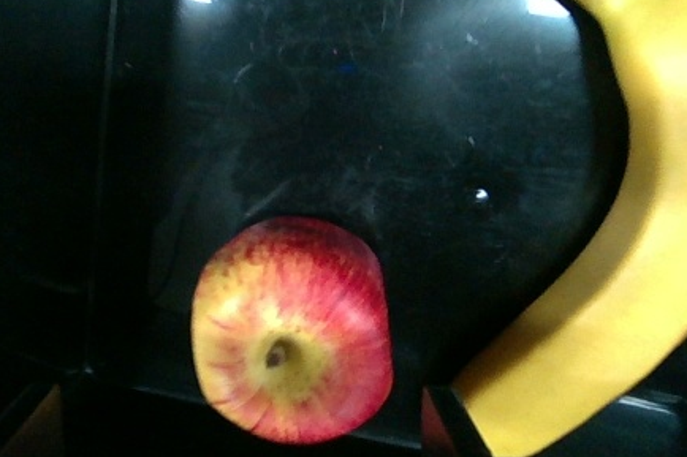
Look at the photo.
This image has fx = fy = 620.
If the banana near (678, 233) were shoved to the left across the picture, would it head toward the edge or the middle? the middle
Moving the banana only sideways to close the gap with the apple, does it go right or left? left
